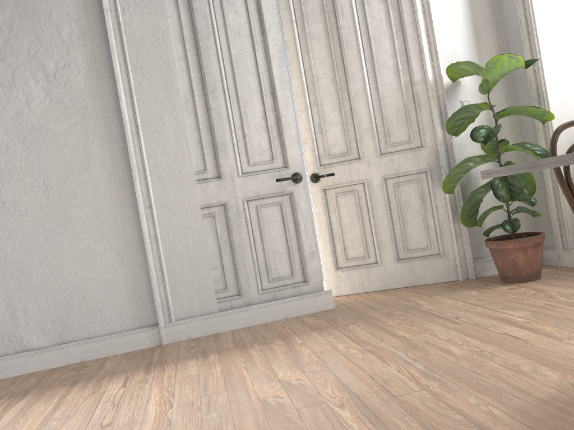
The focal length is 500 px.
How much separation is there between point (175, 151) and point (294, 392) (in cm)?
199

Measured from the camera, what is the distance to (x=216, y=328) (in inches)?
136

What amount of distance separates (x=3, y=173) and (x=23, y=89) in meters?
0.57

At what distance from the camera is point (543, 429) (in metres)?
1.45

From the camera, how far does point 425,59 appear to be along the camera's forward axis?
3.82m

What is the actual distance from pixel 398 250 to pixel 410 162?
702mm

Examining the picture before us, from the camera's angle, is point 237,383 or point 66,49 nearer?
point 237,383

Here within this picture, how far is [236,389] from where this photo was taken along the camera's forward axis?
2244 mm

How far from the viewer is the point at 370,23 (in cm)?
393

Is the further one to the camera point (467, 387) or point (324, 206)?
point (324, 206)

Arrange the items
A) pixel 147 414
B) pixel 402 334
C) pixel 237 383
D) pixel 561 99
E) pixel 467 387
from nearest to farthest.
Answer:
pixel 467 387
pixel 147 414
pixel 237 383
pixel 402 334
pixel 561 99

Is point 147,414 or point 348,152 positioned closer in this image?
point 147,414

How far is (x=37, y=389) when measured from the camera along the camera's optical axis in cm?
280

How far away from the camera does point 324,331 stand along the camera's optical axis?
3.00 metres

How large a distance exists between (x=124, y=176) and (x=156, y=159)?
0.24m

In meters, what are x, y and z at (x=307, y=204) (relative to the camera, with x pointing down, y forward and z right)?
(-0.11, 3.66, 0.15)

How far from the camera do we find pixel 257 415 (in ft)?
6.27

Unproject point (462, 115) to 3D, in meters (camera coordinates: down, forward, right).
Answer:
(-0.77, 3.67, 1.29)

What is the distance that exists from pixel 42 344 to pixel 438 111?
329 centimetres

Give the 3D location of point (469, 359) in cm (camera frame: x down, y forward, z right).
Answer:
(60, 213, 78)

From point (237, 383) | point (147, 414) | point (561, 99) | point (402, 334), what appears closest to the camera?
point (147, 414)

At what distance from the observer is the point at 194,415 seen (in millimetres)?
2016

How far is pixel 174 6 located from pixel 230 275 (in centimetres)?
195
